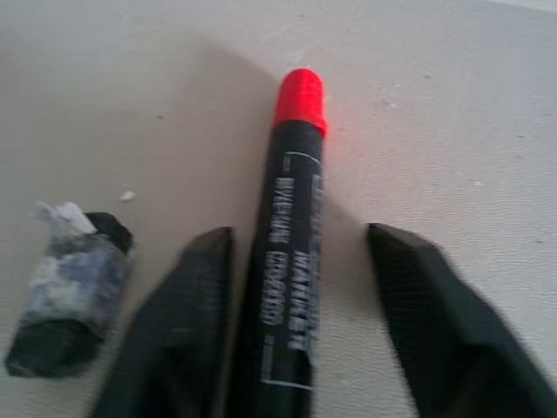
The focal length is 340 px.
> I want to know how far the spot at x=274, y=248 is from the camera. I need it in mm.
~81 millimeters.
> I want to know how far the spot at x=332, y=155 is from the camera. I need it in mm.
~117 millimeters.
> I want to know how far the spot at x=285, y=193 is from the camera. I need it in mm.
~89 millimeters.
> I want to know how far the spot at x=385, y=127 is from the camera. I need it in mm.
~124 millimeters.
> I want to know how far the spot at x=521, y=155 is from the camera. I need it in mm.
~118 millimeters.
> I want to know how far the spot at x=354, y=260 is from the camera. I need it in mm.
~100 millimeters.
